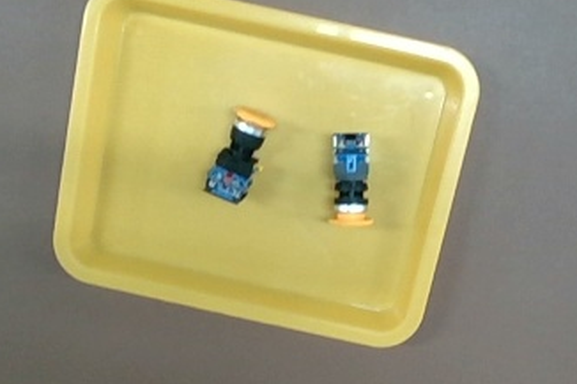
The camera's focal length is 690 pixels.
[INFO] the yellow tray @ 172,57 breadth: 13.0 in
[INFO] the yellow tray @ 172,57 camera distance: 23.2 in
